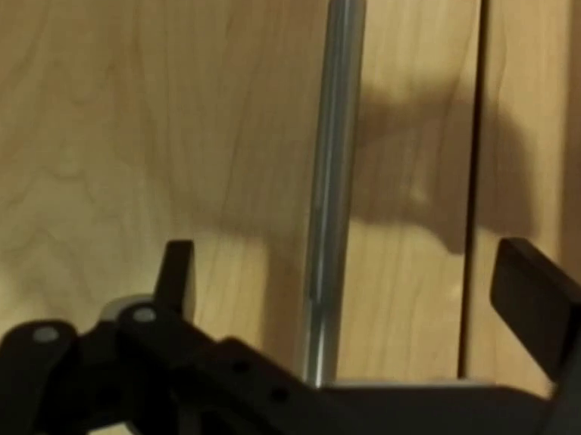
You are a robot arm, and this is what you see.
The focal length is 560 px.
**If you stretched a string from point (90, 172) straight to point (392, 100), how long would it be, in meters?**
approximately 0.112m

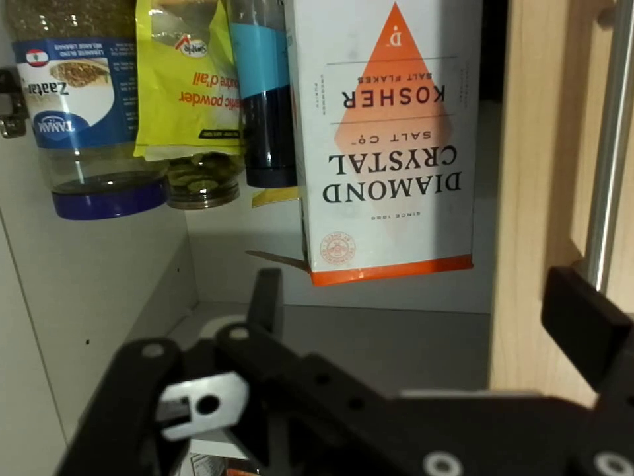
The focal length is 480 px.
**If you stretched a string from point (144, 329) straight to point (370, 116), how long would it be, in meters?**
approximately 0.419m

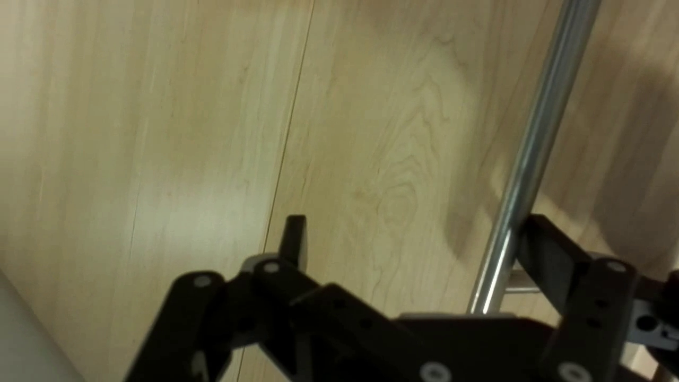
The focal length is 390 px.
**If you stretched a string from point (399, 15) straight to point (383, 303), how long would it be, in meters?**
approximately 0.277m

